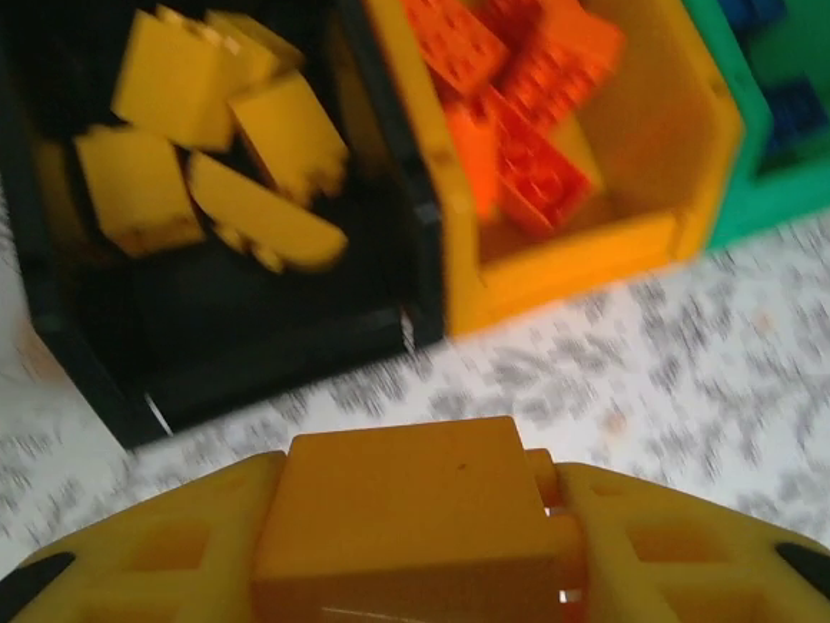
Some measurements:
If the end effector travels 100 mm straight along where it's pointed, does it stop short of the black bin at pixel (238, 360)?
no
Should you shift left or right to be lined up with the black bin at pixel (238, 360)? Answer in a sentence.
With respect to the fingers, the black bin at pixel (238, 360) is located on the left.
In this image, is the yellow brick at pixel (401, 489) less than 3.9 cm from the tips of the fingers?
yes
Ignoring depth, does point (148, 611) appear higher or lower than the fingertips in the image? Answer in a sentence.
In the image, point (148, 611) appears lower than the fingertips.
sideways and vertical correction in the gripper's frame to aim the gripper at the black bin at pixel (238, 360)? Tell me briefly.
Go 60 mm to the left and 33 mm down.
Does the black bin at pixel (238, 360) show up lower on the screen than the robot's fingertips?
No.
